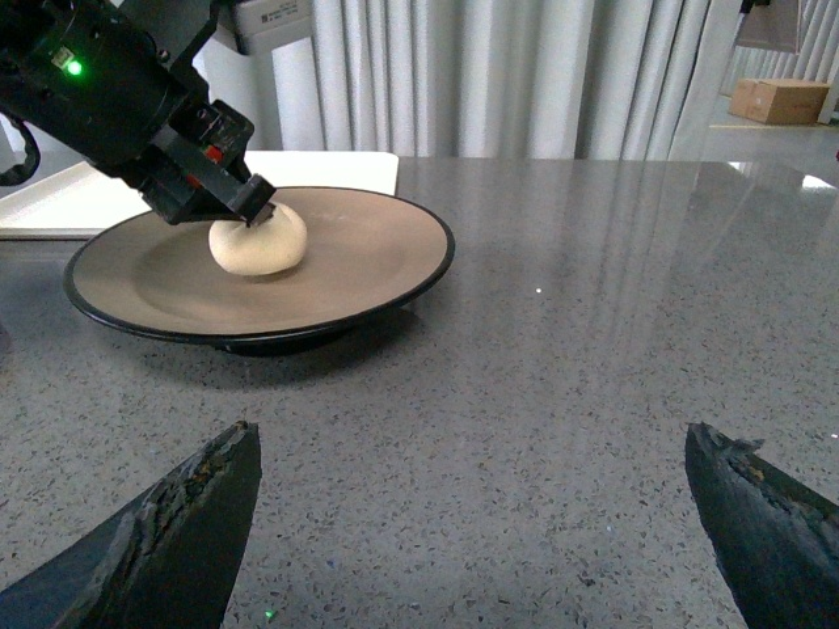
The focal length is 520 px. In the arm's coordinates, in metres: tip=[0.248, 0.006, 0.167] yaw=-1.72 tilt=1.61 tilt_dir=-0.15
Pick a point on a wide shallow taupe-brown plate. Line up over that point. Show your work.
Wide shallow taupe-brown plate: pixel (147, 278)
Going straight down, the gripper lands: below the picture
Offset right in the picture ≈ -0.178 m
Offset up in the picture ≈ 0.216 m
Picture right, in the arm's axes = (cos(yaw), sin(yaw)) = (cos(-1.72), sin(-1.72)) = (-0.149, -0.989)
Picture up, in the arm's axes = (-sin(yaw), cos(yaw)) = (0.989, -0.149)
Move = offset right · picture right + offset up · picture up = -0.178 · (-0.149, -0.989) + 0.216 · (0.989, -0.149) = (0.240, 0.144) m
Target = tip + move = (0.248, 0.006) + (0.240, 0.144) = (0.488, 0.150) m
Length of the move = √(0.240² + 0.144²) = 0.280 m
Lined up to begin with (within 0.02 m)? 0.280 ≥ 0.02, so no
